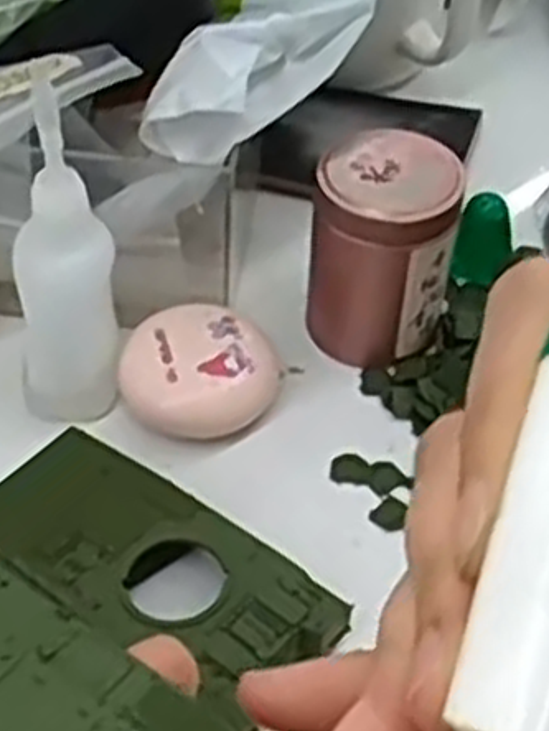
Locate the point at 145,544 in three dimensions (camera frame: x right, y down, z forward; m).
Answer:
(-0.035, 0.048, 0.317)

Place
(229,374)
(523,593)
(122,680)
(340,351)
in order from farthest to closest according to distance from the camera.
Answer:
1. (340,351)
2. (229,374)
3. (122,680)
4. (523,593)

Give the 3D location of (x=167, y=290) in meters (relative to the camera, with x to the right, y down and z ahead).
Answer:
(-0.035, -0.025, 0.387)

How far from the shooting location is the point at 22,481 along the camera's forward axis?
0.345 metres

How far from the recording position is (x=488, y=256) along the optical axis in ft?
1.377

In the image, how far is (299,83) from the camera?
365 millimetres

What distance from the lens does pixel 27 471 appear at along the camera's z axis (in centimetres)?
34.7

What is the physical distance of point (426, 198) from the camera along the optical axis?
350mm

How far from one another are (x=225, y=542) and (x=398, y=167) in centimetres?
12.6

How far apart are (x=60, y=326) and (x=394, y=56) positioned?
0.209 metres

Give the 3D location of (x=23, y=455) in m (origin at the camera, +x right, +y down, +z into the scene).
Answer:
(-0.075, 0.027, 0.353)

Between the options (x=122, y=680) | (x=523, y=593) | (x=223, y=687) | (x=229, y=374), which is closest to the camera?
(x=523, y=593)

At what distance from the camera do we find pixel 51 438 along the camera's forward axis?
35.7cm

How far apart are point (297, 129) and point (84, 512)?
20.7 cm

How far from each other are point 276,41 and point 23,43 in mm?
75

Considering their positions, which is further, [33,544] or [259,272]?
[259,272]

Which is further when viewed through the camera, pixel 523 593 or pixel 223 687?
pixel 223 687

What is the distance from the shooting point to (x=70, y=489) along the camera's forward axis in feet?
1.110

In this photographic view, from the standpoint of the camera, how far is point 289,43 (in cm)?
36.5

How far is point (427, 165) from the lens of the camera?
0.361 meters

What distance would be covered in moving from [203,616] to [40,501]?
65 mm

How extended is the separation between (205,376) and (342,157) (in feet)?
0.260

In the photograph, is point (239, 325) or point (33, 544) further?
point (239, 325)
